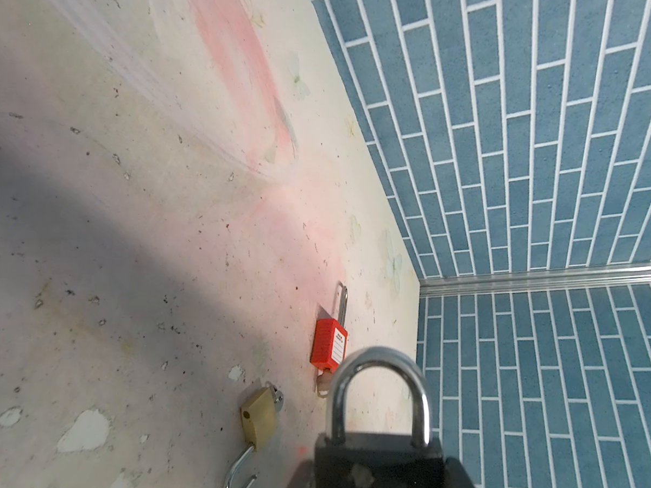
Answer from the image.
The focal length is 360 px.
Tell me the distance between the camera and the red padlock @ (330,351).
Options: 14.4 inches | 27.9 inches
14.4 inches
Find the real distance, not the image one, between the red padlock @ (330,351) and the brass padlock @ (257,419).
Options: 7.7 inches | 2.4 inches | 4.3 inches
4.3 inches
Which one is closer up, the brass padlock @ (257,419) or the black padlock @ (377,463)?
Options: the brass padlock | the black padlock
the black padlock
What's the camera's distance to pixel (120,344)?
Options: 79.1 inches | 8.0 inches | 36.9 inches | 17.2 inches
8.0 inches
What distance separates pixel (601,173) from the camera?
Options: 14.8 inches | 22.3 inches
22.3 inches
